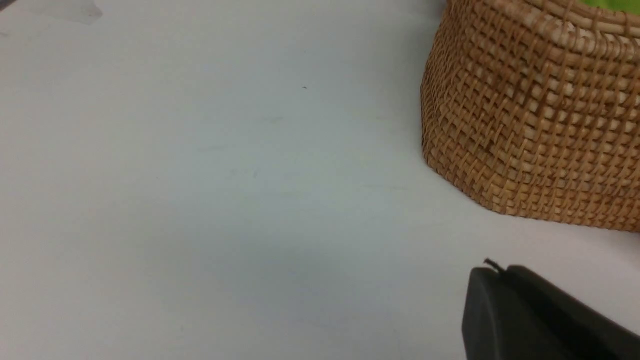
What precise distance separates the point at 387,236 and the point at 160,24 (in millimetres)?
285

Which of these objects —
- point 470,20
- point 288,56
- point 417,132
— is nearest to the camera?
point 470,20

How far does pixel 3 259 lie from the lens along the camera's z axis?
22.3cm

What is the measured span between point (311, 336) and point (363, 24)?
32.1cm

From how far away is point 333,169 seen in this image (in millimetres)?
289

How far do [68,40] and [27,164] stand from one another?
0.148 meters

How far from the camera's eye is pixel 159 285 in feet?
0.726

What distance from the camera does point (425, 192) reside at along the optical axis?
0.927ft

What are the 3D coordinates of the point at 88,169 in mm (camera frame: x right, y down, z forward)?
(-139, -9, 270)

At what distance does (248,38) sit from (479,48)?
0.222 meters

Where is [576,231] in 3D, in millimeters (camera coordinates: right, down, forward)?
(152, 28, 271)

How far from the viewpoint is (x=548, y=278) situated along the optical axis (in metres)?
0.246

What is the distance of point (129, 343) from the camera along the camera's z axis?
0.657ft

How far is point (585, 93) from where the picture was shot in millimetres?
214

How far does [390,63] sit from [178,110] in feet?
0.597

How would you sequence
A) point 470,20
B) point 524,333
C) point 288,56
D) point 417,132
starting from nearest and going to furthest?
1. point 524,333
2. point 470,20
3. point 417,132
4. point 288,56

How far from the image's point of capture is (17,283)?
0.705ft

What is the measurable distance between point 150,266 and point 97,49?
22.2 cm

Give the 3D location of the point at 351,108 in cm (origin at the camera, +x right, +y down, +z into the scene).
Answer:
(2.2, -5.8, 33.8)

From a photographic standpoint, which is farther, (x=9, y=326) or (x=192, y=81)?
(x=192, y=81)

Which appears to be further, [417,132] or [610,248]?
[417,132]

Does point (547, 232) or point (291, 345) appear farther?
point (547, 232)

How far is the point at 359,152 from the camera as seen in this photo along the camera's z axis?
0.995ft
